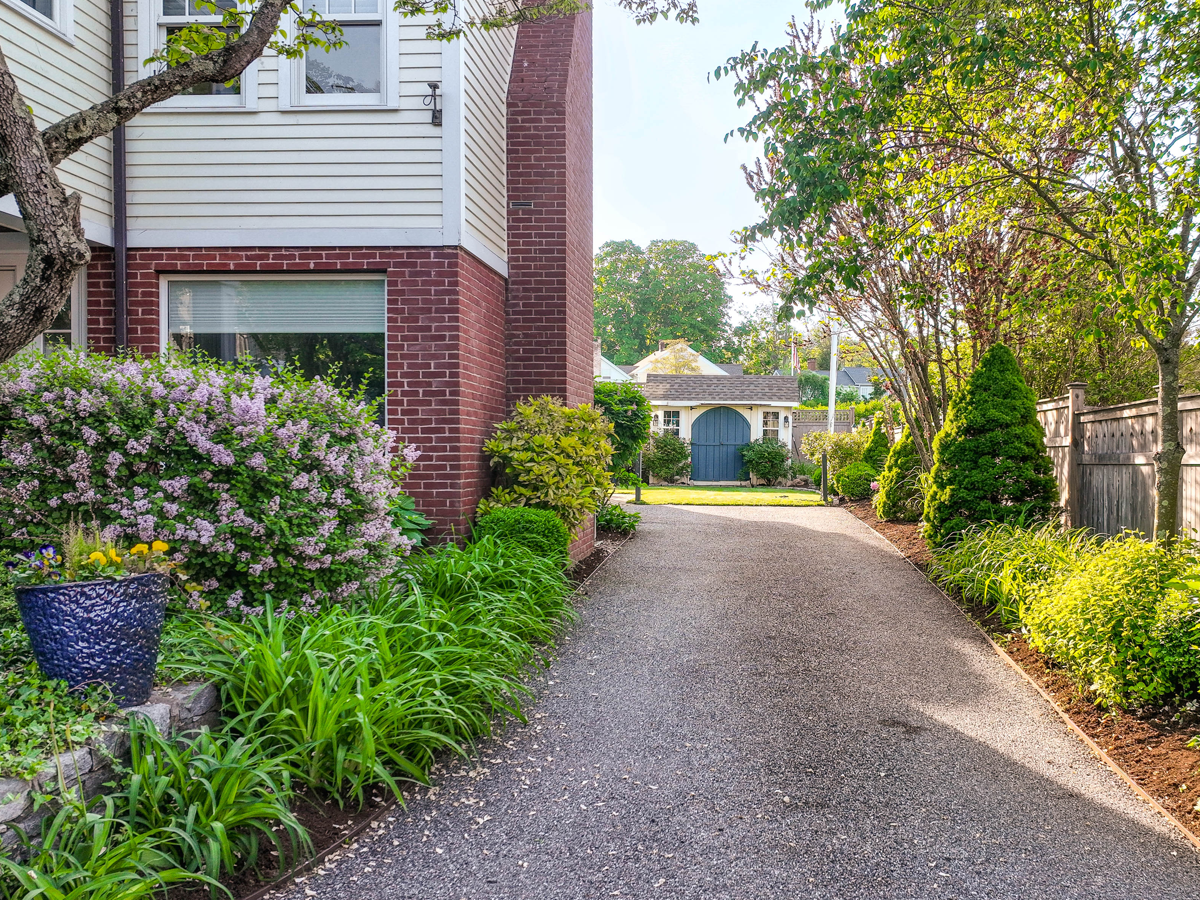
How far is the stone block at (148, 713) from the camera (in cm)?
328.9
